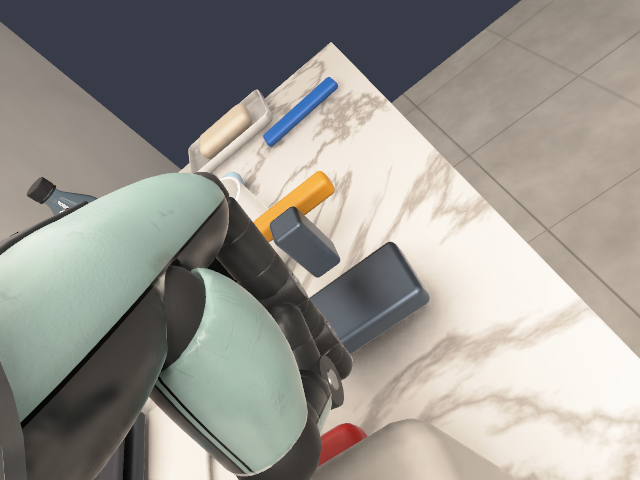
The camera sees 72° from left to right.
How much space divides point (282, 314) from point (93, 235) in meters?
0.07

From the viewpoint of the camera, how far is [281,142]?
0.63m

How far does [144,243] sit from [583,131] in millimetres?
1629

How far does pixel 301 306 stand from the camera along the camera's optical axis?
160 mm

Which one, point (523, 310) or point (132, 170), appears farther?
point (132, 170)

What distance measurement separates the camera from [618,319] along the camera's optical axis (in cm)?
107.8

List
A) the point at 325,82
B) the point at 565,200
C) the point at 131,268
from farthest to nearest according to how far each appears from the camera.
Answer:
the point at 565,200
the point at 325,82
the point at 131,268

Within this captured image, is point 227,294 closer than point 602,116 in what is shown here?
Yes

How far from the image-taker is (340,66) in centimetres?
64.8

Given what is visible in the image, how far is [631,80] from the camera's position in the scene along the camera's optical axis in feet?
4.63

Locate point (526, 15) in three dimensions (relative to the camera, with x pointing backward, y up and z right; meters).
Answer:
(-1.870, 0.949, 0.873)

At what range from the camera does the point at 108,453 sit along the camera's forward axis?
0.07 metres

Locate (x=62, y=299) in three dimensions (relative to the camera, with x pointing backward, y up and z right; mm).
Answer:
(-64, -9, -37)

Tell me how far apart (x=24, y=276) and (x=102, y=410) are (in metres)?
0.02

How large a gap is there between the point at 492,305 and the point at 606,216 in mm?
1131

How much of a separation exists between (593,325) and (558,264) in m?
1.07

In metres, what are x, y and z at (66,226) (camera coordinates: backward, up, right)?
(-0.081, 0.002, -0.046)

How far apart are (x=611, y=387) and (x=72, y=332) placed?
0.29m

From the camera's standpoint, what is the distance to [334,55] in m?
0.68

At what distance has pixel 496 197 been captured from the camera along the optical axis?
4.818 ft

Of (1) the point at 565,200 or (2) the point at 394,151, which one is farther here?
(1) the point at 565,200

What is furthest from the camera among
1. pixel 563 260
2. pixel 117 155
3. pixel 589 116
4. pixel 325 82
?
pixel 117 155

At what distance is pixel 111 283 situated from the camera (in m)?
0.07
